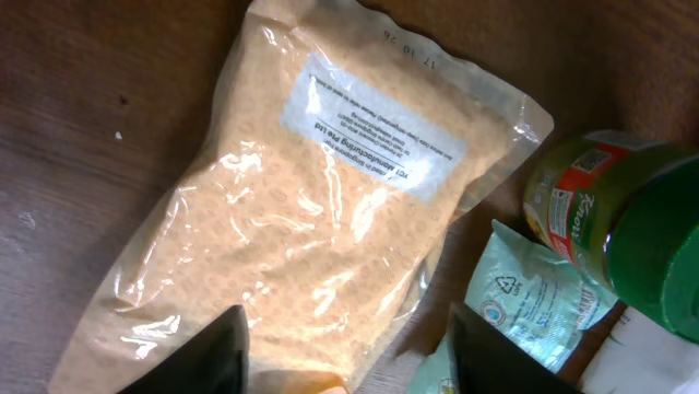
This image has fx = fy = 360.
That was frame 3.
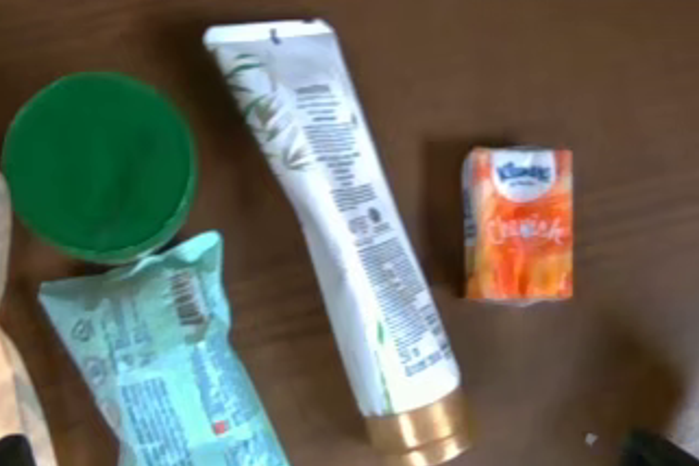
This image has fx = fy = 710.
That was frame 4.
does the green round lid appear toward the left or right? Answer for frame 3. right
